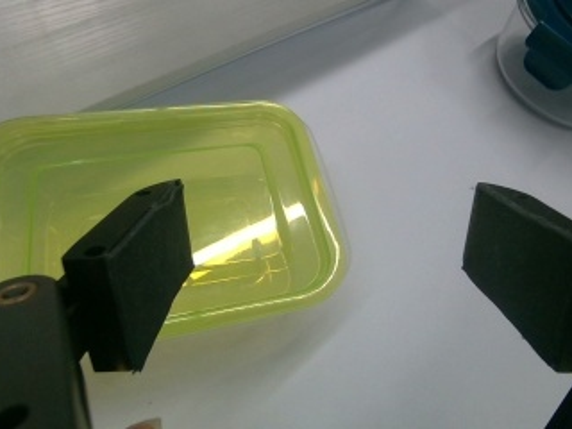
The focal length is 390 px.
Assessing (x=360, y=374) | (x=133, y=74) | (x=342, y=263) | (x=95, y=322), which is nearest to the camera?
(x=95, y=322)

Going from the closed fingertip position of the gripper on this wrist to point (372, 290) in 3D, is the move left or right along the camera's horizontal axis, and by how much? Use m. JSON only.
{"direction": "right", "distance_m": 0.040}

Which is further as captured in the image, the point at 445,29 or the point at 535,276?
the point at 445,29

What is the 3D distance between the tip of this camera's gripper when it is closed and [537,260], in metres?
0.054

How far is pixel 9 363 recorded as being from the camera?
0.184 ft

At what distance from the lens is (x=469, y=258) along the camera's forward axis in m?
0.104

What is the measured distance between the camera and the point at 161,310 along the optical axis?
9.2cm

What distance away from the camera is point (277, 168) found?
0.192 m

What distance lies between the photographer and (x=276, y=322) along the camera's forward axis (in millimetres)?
201

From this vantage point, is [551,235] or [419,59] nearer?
[551,235]

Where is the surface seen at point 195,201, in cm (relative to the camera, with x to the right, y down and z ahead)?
(-4.2, -0.6, 18.5)

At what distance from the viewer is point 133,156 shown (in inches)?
7.40

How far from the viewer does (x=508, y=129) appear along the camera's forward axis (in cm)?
29.7

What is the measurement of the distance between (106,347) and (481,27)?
1.339 feet

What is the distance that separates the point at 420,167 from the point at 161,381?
0.205m

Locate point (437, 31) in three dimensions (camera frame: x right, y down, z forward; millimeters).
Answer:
(136, -165, 343)

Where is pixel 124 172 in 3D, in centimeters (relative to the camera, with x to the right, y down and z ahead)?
(-7.6, -2.0, 18.5)

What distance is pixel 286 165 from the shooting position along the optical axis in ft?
0.632

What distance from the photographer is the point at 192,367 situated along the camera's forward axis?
0.186m

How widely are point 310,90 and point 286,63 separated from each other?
30 mm

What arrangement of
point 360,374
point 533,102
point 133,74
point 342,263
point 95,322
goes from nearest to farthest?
1. point 95,322
2. point 342,263
3. point 360,374
4. point 133,74
5. point 533,102

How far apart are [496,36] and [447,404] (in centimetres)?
33.0

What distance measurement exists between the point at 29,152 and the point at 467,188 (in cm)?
25.5

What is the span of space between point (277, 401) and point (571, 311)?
144 millimetres

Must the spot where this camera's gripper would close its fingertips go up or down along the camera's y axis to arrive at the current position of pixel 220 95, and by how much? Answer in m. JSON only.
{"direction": "up", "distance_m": 0.077}

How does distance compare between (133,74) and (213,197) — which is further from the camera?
(133,74)

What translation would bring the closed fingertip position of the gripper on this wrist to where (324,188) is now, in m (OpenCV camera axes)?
(0.009, -0.008, 0.078)
